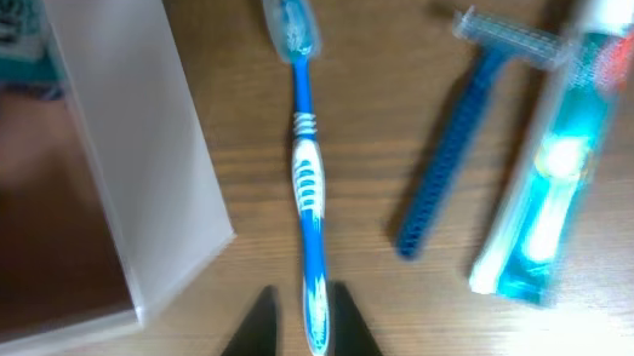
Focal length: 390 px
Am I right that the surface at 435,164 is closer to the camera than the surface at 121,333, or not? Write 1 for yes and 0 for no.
1
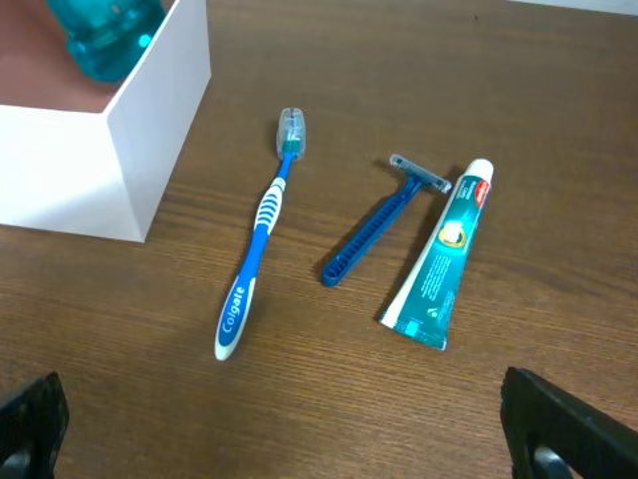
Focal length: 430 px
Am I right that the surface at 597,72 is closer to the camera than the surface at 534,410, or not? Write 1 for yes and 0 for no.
0
